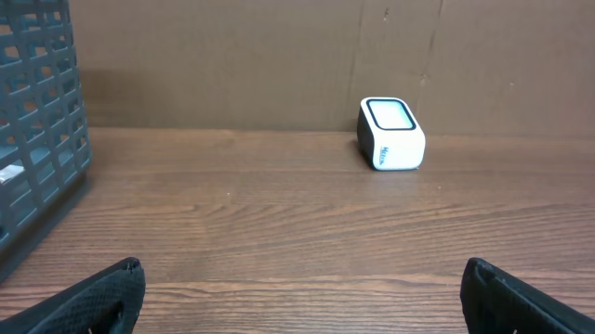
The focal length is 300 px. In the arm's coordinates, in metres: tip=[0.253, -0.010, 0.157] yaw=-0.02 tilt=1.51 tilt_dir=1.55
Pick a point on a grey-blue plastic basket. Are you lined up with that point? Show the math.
Grey-blue plastic basket: pixel (44, 137)
Spot straight below the gripper: below the picture
Gap right in the picture ≈ -0.251 m
Gap up in the picture ≈ 0.208 m
Picture right, in the arm's axes = (cos(yaw), sin(yaw)) = (cos(-0.02), sin(-0.02)) = (1.000, -0.020)
Picture up, in the arm's axes = (-sin(yaw), cos(yaw)) = (0.020, 1.000)
Move = gap right × picture right + gap up × picture up = -0.251 × (1.000, -0.020) + 0.208 × (0.020, 1.000) = (-0.247, 0.213) m
Target = tip + move = (0.253, -0.010) + (-0.247, 0.213) = (0.006, 0.203) m
Length of the move = √((-0.247)² + 0.213²) = 0.326 m
Lined up (within 0.02 m)? 0.326 ≥ 0.02, so no
